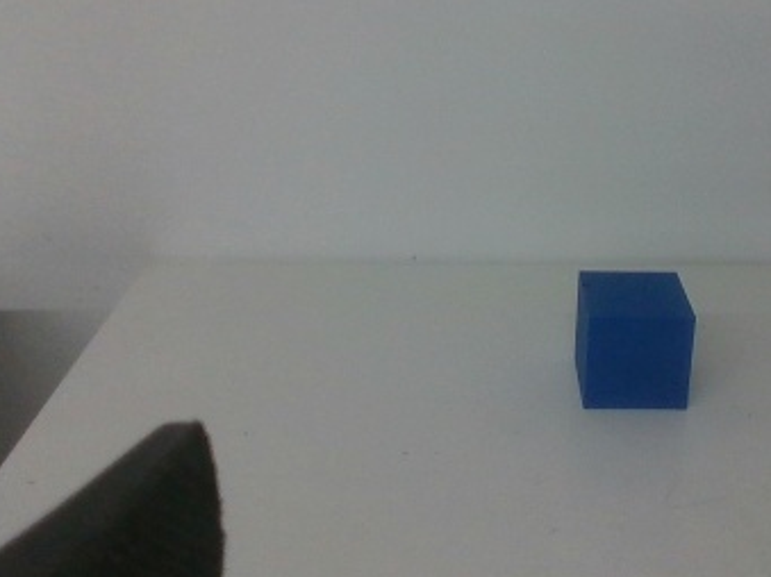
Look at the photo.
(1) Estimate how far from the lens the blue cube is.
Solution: 48.2 centimetres
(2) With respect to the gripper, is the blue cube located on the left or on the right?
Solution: right
